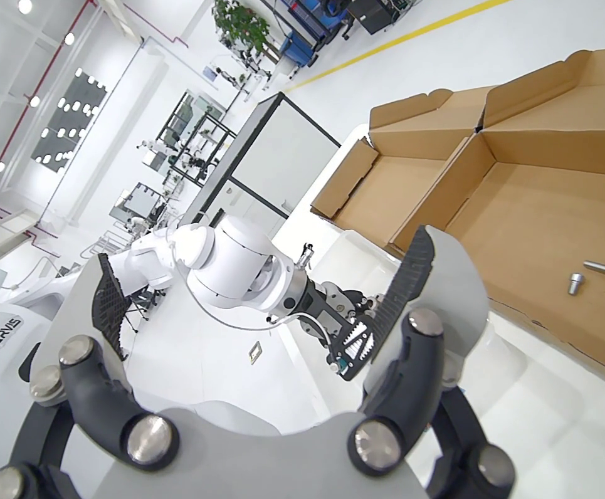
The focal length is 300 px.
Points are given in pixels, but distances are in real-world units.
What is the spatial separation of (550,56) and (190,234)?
1.995 meters

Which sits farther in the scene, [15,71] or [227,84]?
[227,84]

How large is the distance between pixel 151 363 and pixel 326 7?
5.522 m

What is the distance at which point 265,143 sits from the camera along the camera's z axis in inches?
44.47

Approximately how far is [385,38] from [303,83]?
2.090 meters

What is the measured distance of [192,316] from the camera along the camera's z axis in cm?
348.8

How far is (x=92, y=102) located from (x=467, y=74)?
18.893 ft

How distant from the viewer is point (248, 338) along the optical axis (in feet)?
7.500

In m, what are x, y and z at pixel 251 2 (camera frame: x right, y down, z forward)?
(-0.838, -3.999, 4.568)

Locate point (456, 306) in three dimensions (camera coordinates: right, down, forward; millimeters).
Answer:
(40, 15, 83)

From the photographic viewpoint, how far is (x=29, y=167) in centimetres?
483.5

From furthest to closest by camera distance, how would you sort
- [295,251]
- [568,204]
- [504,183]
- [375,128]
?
1. [295,251]
2. [375,128]
3. [504,183]
4. [568,204]

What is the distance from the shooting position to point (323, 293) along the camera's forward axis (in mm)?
406

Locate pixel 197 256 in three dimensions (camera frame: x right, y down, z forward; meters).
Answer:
(-0.125, 0.010, 0.338)

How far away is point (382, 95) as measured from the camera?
272.1 centimetres

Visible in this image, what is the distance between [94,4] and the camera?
4.267 metres

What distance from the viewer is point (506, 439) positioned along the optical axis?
312 millimetres

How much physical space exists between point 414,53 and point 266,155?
229.4 cm

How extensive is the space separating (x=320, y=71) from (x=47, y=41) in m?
4.234

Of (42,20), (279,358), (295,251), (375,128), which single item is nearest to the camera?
(375,128)

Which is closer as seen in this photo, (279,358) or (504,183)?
(504,183)

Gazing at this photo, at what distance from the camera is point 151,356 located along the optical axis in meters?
3.713

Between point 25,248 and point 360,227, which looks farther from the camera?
point 25,248
